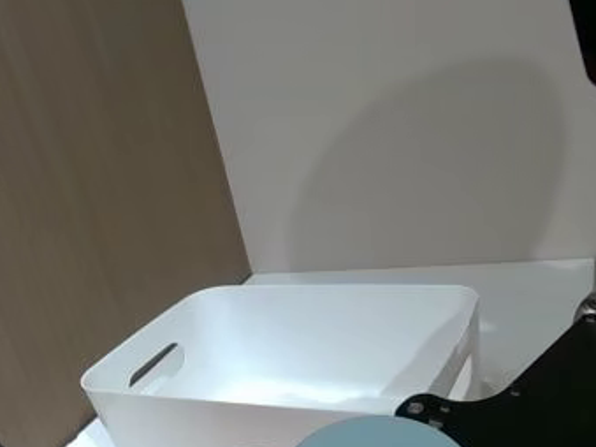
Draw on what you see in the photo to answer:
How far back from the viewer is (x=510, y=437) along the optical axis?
0.671 feet

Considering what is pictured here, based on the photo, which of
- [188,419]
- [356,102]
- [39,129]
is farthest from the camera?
[356,102]

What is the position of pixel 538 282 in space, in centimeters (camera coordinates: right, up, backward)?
(29.5, -7.2, -82.8)

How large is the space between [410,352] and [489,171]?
31.2 cm

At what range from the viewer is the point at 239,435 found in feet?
1.61

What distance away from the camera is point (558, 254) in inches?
33.96

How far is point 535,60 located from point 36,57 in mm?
533

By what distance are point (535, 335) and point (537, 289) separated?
11.1 centimetres

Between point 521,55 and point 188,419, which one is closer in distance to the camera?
point 188,419

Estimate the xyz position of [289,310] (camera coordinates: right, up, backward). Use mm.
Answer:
(-8, -86, -678)

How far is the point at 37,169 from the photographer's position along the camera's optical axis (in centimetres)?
69.9

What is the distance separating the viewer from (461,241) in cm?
90.2

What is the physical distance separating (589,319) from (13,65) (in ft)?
1.98

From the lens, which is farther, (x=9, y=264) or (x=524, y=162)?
(x=524, y=162)

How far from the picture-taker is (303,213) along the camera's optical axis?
3.190ft

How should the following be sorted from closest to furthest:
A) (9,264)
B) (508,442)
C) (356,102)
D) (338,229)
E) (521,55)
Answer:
(508,442)
(9,264)
(521,55)
(356,102)
(338,229)

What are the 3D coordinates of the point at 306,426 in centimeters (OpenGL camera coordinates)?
(0.6, -13.7, -46.0)

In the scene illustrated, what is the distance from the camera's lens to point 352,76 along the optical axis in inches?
34.59

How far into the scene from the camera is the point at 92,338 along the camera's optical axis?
2.451ft

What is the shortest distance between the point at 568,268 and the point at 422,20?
351 mm

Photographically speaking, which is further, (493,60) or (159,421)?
(493,60)

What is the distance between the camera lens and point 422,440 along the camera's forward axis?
0.17 meters

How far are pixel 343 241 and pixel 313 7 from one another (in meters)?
0.30
